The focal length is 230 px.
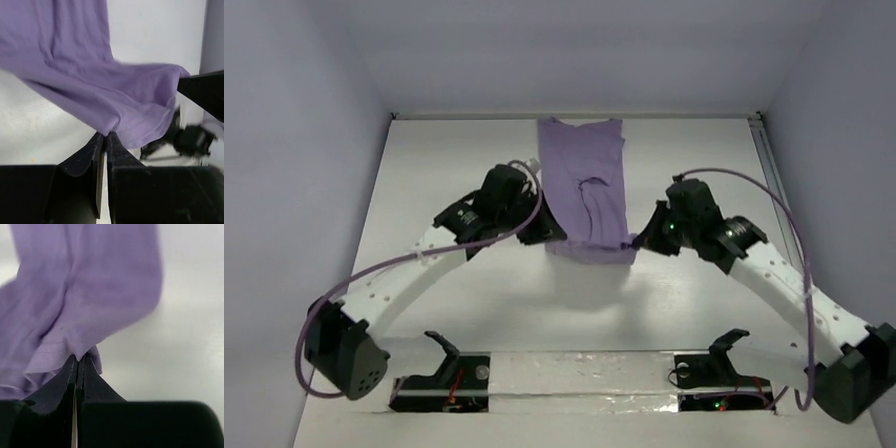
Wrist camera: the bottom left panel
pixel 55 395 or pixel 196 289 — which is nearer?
pixel 55 395

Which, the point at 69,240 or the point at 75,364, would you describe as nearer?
the point at 75,364

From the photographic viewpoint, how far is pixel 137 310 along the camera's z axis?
11.12 inches

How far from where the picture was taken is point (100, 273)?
285 millimetres

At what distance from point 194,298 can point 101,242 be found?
123 mm

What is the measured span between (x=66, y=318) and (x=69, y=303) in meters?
0.020

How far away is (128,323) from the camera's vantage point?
0.968ft

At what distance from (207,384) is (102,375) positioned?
0.454 feet

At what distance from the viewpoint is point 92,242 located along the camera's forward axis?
0.275 metres

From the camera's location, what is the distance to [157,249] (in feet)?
0.829

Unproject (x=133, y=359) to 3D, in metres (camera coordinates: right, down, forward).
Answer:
(0.028, 0.031, 0.311)

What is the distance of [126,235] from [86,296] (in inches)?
3.51

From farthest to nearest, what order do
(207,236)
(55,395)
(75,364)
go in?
(207,236) > (75,364) > (55,395)

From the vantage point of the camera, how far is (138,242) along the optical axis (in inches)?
10.12

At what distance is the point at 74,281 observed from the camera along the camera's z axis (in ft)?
0.997

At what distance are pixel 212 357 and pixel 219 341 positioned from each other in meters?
0.021

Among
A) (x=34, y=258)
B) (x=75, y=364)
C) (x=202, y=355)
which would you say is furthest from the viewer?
(x=34, y=258)

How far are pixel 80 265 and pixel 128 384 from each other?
6.81 inches

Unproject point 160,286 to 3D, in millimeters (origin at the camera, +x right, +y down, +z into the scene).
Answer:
(53, -56, 264)

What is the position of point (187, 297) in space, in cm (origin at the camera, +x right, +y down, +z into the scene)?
(8.0, -4.1, 25.6)

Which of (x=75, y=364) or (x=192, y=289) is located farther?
(x=192, y=289)

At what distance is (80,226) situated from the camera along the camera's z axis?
0.272m

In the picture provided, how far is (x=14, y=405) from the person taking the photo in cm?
3.3
